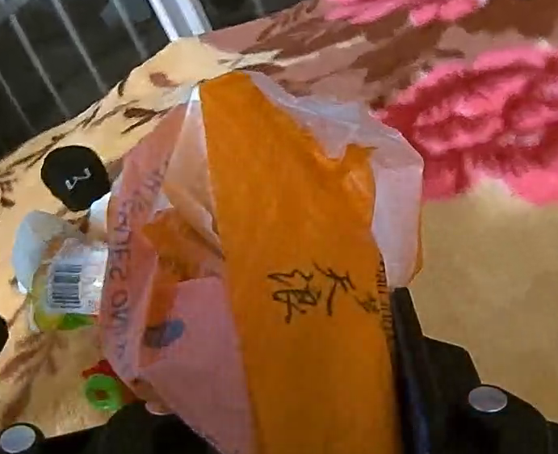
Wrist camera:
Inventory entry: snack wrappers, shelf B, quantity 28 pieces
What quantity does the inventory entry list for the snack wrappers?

28 pieces

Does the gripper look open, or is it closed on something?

It looks closed around the crumpled plastic wrapper.

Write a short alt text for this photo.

A crumpled orange and clear plastic wrapper in front of a floral fabric surface.

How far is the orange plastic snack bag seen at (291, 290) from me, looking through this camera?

Depth: 7.7 cm.

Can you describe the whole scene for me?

A crumpled orange and clear plastic wrapper with dark writing is in front of the camera, with parts of a black gripper along the bottom edge. Behind it is a tan fabric surface with a pink flower pattern. On the left are a round black object, a clear item with a barcode label and a small green and red object.

